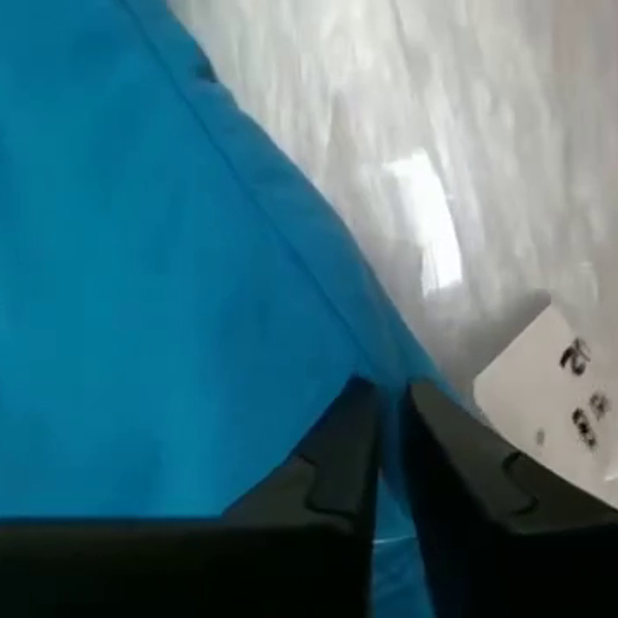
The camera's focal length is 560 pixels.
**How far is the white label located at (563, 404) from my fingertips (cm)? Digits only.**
5.4

